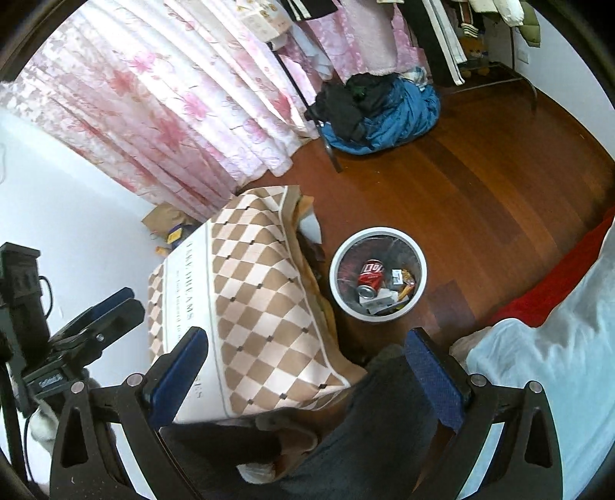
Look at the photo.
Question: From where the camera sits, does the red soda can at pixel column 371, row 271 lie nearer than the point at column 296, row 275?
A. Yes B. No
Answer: B

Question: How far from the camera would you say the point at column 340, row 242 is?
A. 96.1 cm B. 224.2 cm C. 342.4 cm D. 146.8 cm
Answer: A

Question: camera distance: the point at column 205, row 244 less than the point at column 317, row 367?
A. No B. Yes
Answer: A

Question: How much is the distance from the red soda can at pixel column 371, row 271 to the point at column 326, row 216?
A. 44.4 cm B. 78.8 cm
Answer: A

